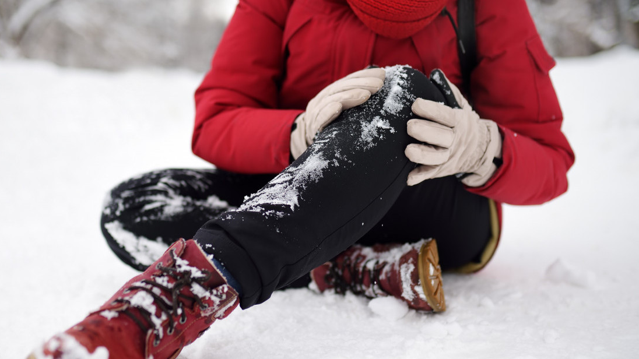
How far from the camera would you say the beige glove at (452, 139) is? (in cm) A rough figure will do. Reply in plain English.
The distance from the camera to the beige glove at (452, 139) is 72 cm.

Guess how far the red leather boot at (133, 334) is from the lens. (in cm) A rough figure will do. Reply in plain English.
The z-distance from the camera to the red leather boot at (133, 334) is 55 cm.

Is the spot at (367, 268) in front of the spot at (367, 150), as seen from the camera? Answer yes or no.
no

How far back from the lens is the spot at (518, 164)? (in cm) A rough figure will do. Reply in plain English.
From the viewpoint of this photo, the spot at (518, 164) is 81 cm away.

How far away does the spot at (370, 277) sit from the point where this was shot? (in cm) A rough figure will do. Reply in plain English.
The distance from the camera to the spot at (370, 277) is 87 cm.

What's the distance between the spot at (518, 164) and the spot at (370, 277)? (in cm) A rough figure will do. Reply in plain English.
The vector from the spot at (518, 164) to the spot at (370, 277) has a length of 31 cm.

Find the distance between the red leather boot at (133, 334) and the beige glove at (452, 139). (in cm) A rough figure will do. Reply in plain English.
The real-world distance between the red leather boot at (133, 334) and the beige glove at (452, 139) is approximately 53 cm.

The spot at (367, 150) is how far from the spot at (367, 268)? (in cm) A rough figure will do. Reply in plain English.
As the crow flies, the spot at (367, 268) to the spot at (367, 150) is 29 cm.

